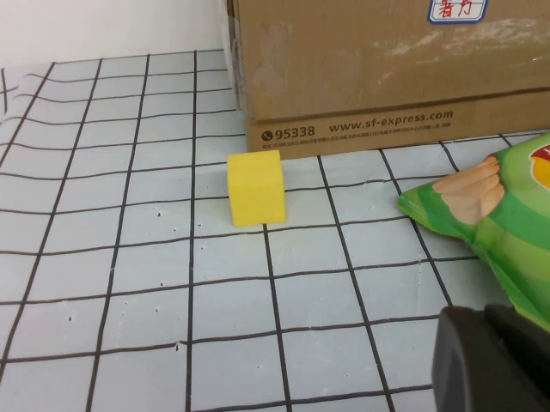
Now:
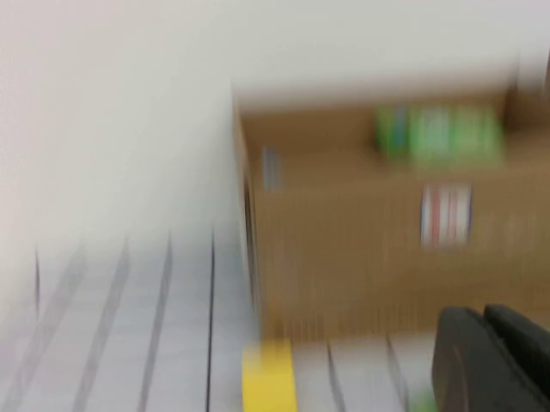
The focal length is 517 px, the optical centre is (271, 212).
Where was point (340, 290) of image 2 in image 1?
[335, 97]
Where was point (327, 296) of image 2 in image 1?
[320, 104]
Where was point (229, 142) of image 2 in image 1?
out of view
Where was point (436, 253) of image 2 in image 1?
[443, 53]
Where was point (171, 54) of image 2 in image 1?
out of view
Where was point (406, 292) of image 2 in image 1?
[406, 99]
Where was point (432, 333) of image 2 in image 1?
[429, 145]
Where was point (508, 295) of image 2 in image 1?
[515, 103]
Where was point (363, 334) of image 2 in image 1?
[357, 147]
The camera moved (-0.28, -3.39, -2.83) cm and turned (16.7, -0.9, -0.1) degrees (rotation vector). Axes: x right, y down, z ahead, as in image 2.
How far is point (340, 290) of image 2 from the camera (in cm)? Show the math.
Same point in image 1: (335, 97)
Lens distortion: small
Corrected for the turn = (335, 97) rotated by (-16.7, 0.9, 0.1) degrees = (342, 250)
Parallax in y = 250 - 290 = -40 px
Pixels from centre = 250 - 212 = 38 px
Depth = (focal length * move down - pixels from centre * move ahead) / parallax = (517 * (-3.39) - 38 * (-2.83)) / (-40) = (-1752.63 - (-107.54)) / (-40) = -1645.09 / (-40) = 41.1 cm
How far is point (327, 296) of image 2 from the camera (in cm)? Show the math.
Same point in image 1: (320, 104)
Lens distortion: small
Corrected for the turn = (320, 104) rotated by (-16.7, 0.9, 0.1) degrees = (327, 256)
Parallax in y = 256 - 296 = -40 px
Pixels from centre = 256 - 212 = 44 px
Depth = (focal length * move down - pixels from centre * move ahead) / parallax = (517 * (-3.39) - 44 * (-2.83)) / (-40) = (-1752.63 - (-124.52)) / (-40) = -1628.11 / (-40) = 40.7 cm
